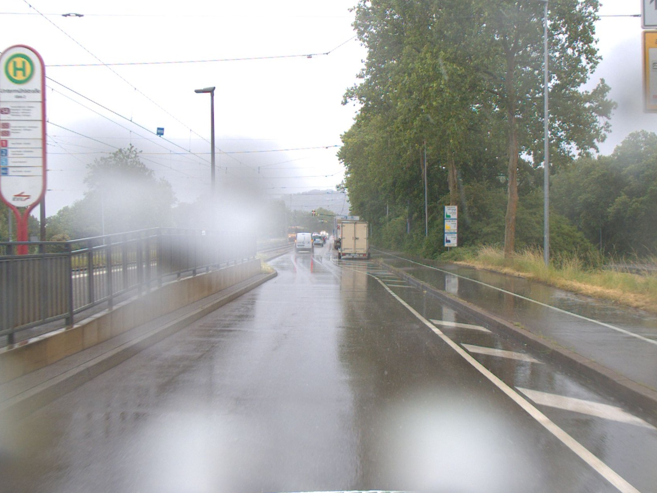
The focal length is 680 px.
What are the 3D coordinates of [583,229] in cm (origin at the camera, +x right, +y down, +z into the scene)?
(1707, -105, 4485)

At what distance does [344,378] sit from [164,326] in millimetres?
4062

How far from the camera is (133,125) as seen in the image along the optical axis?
2877cm

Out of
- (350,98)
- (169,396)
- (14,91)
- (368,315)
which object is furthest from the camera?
(350,98)

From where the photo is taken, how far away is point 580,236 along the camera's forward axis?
38925 millimetres

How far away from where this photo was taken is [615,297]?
1572cm

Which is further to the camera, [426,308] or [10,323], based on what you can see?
[426,308]

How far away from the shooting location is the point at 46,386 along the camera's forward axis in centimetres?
633

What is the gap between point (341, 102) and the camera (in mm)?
53099

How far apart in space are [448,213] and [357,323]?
12.2m

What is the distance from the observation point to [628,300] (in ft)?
49.4

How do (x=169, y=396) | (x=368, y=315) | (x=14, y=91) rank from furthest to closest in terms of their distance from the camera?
1. (x=368, y=315)
2. (x=14, y=91)
3. (x=169, y=396)

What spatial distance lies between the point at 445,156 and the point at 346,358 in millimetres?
30747

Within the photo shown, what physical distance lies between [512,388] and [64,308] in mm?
5120

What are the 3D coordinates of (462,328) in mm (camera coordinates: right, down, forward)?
(7701, 4451, 38665)

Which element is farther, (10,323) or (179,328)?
(179,328)

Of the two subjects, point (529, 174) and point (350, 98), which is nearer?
point (529, 174)

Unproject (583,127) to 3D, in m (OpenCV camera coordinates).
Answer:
(5.44, -2.41, 14.27)

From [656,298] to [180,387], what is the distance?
1149 cm

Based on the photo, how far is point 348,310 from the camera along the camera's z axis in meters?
48.0

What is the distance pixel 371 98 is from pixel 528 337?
140 ft

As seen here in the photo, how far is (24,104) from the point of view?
7.75 m

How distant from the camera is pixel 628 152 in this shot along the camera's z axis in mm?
13527
